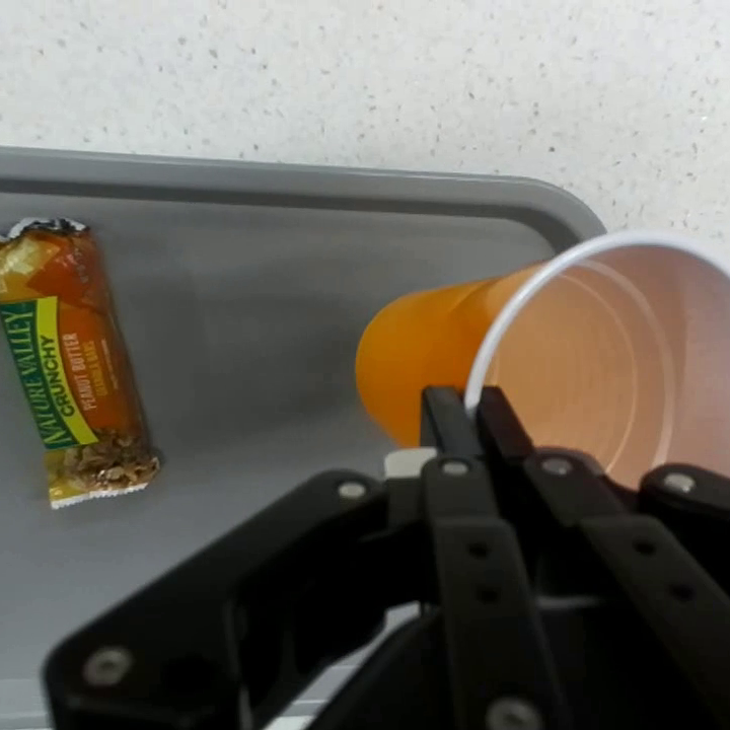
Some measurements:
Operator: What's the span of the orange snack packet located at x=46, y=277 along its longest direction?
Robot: 0.12 m
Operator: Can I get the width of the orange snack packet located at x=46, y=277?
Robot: 0.04 m
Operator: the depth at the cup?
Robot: 0.21 m
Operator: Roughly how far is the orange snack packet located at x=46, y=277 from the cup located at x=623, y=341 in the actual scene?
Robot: 0.21 m
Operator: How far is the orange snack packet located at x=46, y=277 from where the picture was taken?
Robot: 0.29 m
